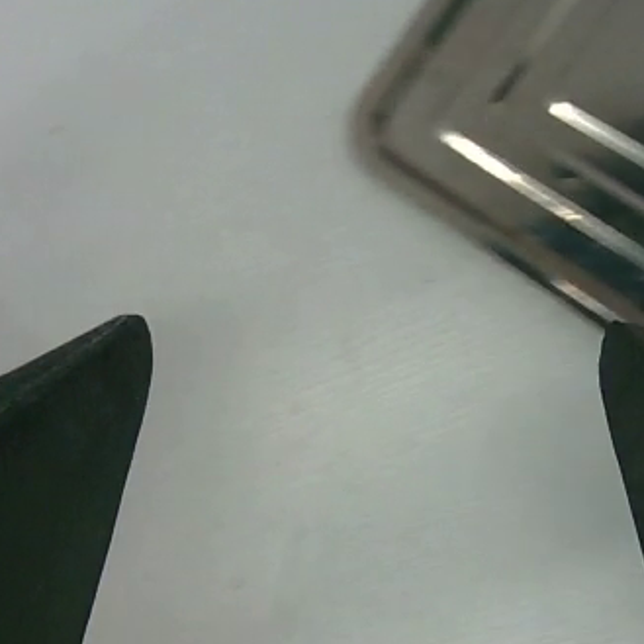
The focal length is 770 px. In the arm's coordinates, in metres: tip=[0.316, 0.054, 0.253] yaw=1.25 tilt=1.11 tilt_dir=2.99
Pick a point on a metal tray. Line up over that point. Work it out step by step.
Metal tray: at (639, 92)
Going straight down, the gripper lands at: (533, 378)
Error right in the picture ~ 0.059 m
Error up in the picture ~ 0.146 m
Picture right, in the arm's axes = (cos(yaw), sin(yaw)) = (cos(1.25), sin(1.25)) = (0.315, 0.949)
Picture up, in the arm's axes = (-sin(yaw), cos(yaw)) = (-0.949, 0.315)
Move = error right * picture right + error up * picture up = 0.059 * (0.315, 0.949) + 0.146 * (-0.949, 0.315) = (-0.120, 0.102) m
Target = tip + move = (0.316, 0.054) + (-0.120, 0.102) = (0.196, 0.156) m
Length of the move = sqrt((-0.120)**2 + 0.102**2) = 0.157 m
Already lined up (within 0.02 m)? 0.157 >= 0.02, so no
